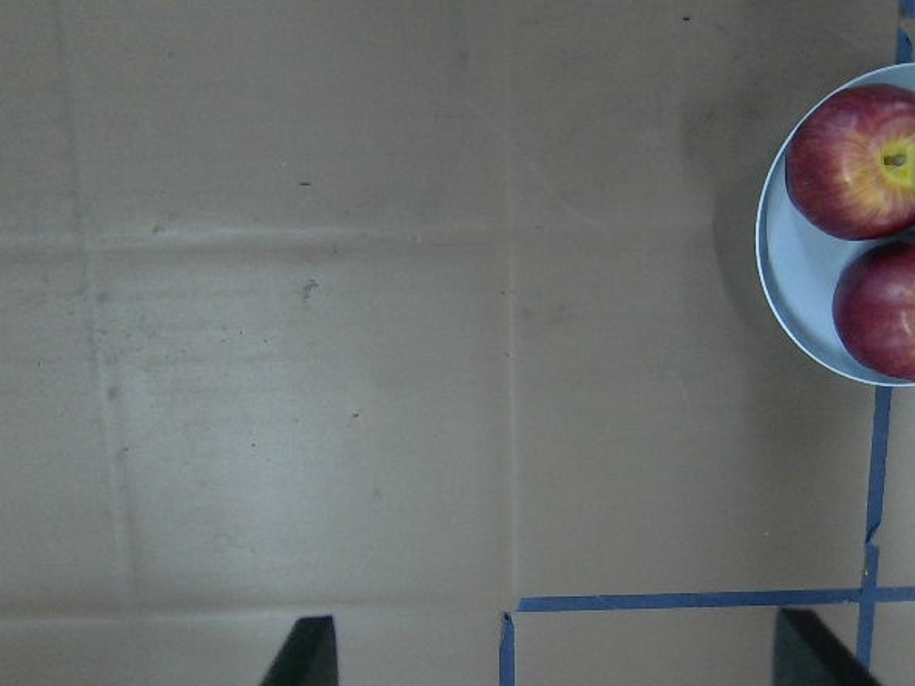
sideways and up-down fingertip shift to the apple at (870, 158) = Right 0.170 metres, up 0.143 metres
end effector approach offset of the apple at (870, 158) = 0.210 metres
